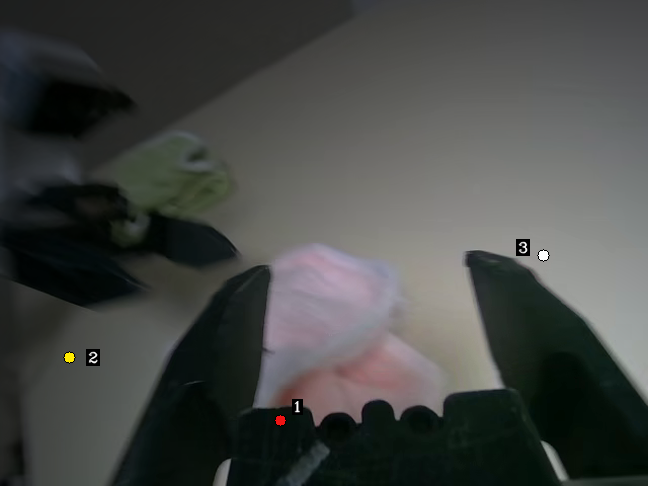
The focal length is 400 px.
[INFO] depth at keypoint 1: 68 millimeters
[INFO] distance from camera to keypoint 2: 327 millimeters
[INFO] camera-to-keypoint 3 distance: 297 millimeters
